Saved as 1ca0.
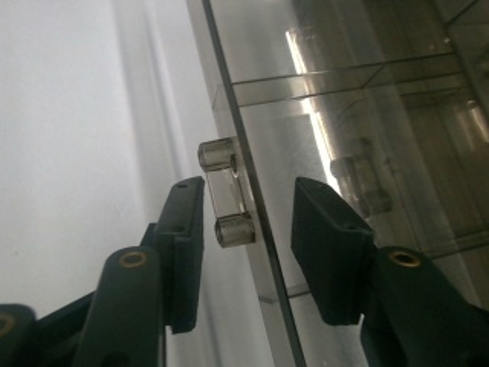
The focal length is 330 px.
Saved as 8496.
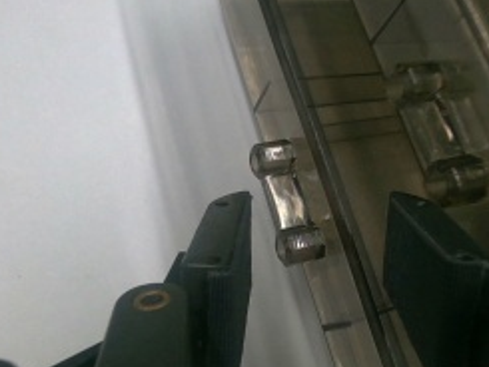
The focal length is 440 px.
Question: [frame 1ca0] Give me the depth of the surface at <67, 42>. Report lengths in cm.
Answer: 15.5cm

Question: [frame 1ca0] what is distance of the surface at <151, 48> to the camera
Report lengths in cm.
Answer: 16.7cm

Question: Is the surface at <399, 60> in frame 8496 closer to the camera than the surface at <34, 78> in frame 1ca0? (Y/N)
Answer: Y

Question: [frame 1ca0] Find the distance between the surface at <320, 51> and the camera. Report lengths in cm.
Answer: 18.3cm

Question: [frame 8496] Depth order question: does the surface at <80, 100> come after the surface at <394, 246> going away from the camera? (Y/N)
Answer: Y

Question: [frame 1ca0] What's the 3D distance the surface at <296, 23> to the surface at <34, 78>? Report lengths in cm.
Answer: 14.5cm

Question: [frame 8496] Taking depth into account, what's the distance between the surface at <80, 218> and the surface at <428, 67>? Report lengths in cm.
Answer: 12.3cm

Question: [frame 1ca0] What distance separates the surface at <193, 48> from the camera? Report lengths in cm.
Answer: 17.3cm

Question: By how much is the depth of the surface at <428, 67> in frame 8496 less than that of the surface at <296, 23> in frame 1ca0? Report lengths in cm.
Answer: 9.4cm

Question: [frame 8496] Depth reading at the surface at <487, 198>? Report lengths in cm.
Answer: 9.3cm

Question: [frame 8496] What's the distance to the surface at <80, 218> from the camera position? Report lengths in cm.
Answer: 15.7cm

